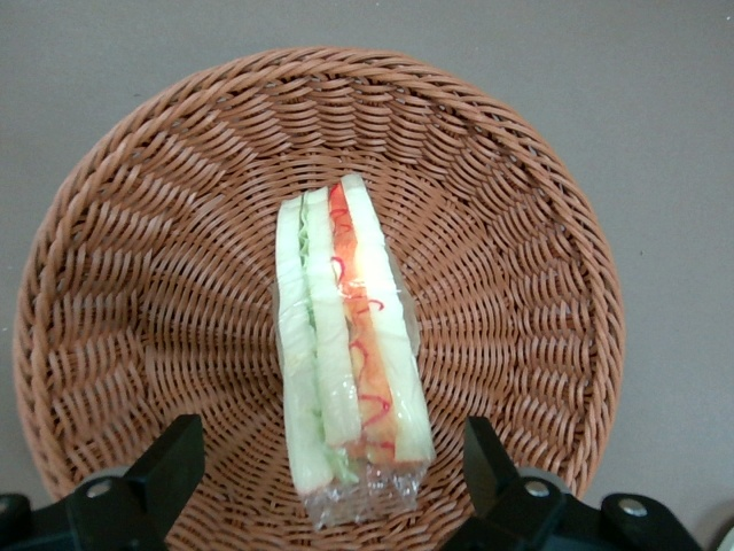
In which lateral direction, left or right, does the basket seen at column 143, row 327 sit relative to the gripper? left
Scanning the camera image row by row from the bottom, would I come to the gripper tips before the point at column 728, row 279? yes
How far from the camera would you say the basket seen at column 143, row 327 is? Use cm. 25.0
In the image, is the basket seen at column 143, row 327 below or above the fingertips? above
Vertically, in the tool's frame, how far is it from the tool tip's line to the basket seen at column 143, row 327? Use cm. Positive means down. -1.2
